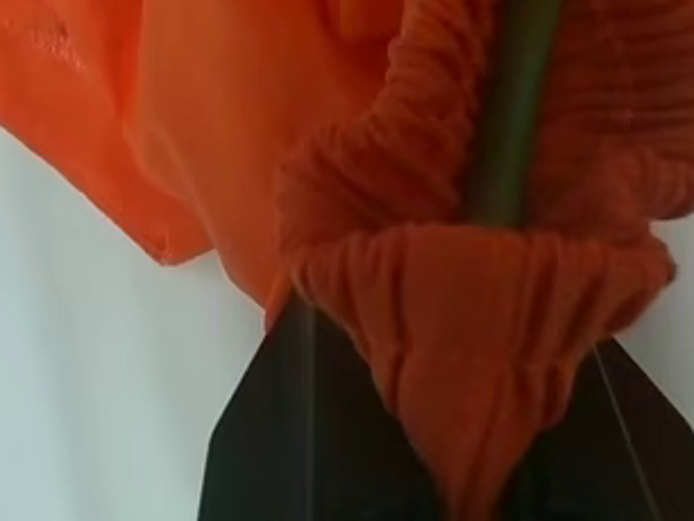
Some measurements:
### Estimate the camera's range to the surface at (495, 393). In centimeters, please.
6.2 centimeters

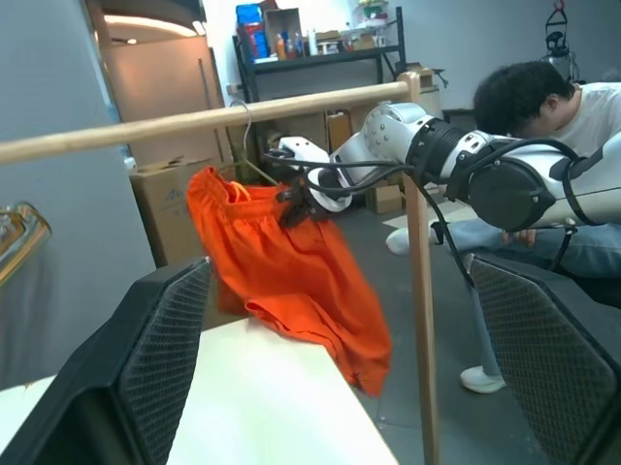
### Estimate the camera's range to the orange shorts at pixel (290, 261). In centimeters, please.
50.5 centimeters

